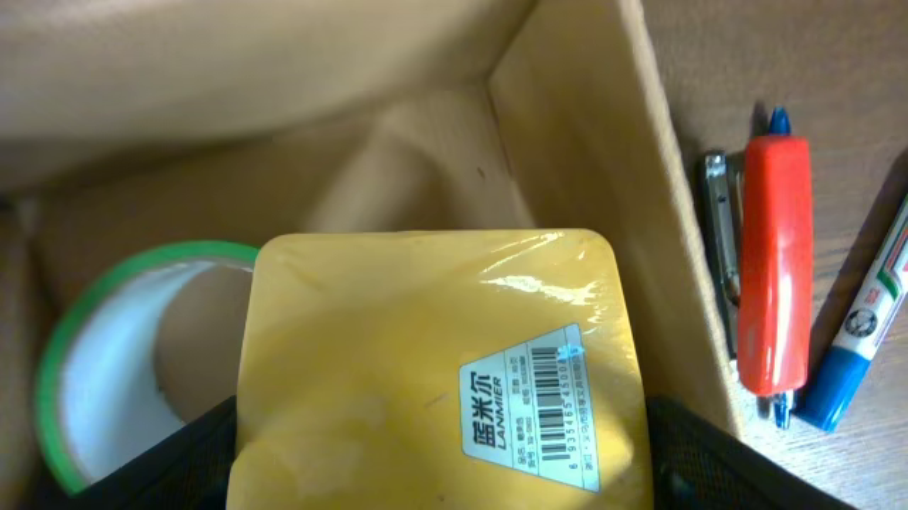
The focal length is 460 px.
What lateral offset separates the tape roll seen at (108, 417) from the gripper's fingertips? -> Left 4.2 in.
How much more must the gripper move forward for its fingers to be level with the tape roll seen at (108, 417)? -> 1.3 in.
